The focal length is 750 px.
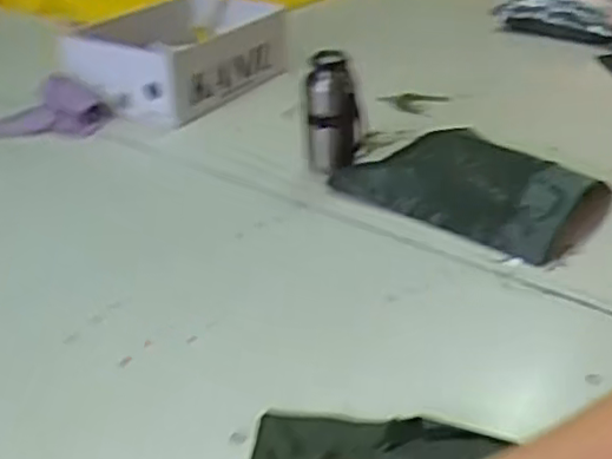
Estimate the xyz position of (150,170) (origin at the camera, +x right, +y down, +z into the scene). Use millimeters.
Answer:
(-217, -82, 1061)

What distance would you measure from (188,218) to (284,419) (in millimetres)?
356

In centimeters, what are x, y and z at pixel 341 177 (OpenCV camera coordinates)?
(4.8, -7.0, 100.3)

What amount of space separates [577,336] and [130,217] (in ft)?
1.798

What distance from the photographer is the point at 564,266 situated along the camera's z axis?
0.817 metres

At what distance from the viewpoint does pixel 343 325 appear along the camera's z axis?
2.520ft

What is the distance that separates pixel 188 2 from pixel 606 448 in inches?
57.68

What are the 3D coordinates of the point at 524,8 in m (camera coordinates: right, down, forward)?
(0.481, -0.487, 1.617)

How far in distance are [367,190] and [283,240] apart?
0.150 m

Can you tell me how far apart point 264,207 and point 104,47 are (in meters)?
0.473

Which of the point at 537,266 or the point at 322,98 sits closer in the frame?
the point at 537,266

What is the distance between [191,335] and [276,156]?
0.393 meters

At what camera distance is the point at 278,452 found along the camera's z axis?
0.623 m

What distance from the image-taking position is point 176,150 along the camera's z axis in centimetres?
112.1

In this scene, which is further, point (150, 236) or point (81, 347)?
point (150, 236)

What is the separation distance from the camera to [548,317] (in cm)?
74.2

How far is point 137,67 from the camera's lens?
1205mm

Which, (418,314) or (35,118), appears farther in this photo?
(35,118)

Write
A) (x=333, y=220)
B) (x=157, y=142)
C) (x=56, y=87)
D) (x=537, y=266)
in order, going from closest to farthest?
1. (x=537, y=266)
2. (x=333, y=220)
3. (x=157, y=142)
4. (x=56, y=87)

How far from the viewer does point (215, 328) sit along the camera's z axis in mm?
769

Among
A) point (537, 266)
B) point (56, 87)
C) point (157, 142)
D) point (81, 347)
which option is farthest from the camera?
point (56, 87)

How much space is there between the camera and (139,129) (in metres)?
1.202

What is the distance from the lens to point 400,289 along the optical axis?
80.2 centimetres
